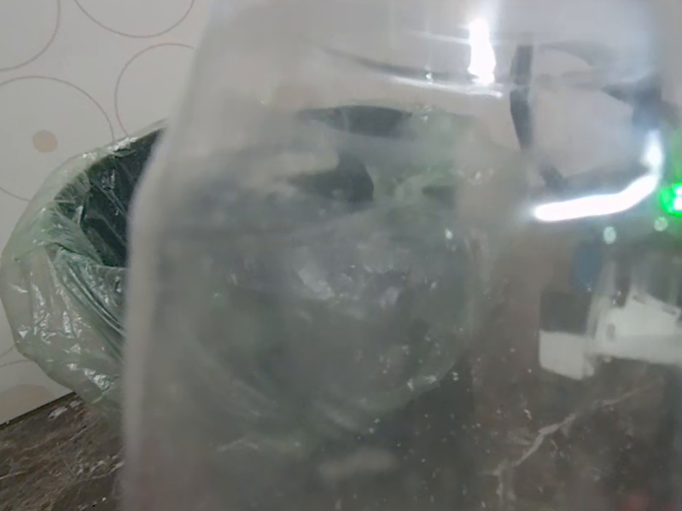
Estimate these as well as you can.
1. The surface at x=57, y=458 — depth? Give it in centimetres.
Roughly 53.4 cm.
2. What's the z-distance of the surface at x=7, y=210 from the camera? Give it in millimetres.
It's roughly 564 mm from the lens.
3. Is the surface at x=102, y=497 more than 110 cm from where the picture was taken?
No
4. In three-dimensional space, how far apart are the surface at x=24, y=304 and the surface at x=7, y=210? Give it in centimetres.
roughly 34.6 cm
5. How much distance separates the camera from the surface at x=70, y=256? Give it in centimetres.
It's about 24.8 cm away.
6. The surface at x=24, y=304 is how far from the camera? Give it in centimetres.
Estimated at 26.1 cm.
